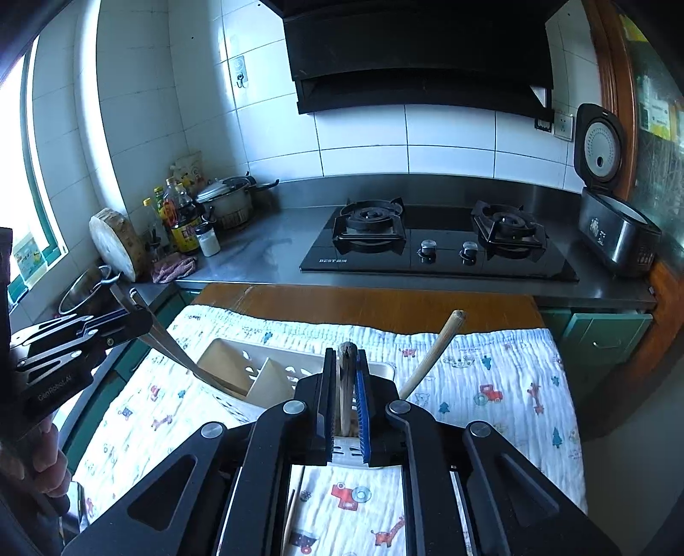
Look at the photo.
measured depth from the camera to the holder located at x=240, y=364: 28.2 centimeters
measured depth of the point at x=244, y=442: 6.5 centimeters
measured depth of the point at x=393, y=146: 82.7 centimeters
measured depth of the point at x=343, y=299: 52.4 centimeters
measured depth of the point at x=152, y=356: 44.7 centimeters
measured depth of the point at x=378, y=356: 39.3 centimeters
